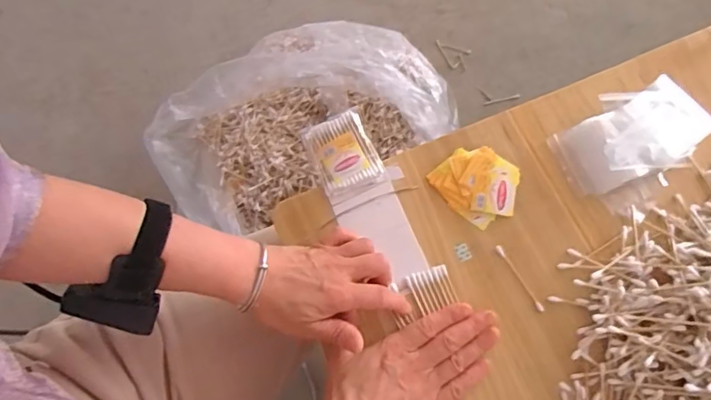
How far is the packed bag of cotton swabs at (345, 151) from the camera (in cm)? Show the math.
Edge pixels: (330, 117), (368, 192)
Physical span ≈ 8.1 cm
Span in the image = √((368 − 330)² + (192 − 117)²) = 84 px
Focal length ≈ 510 px
Depth = focal length × physical span / span in the image = 510 × 8.1 / 84 = 49.2 cm
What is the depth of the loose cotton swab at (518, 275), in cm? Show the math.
Edge pixels: (496, 245), (543, 312)
Physical span ≈ 7.3 cm
Span in the image = √((543 − 496)² + (312 − 245)²) = 82 px
Depth = focal length × physical span / span in the image = 510 × 7.3 / 82 = 45.4 cm
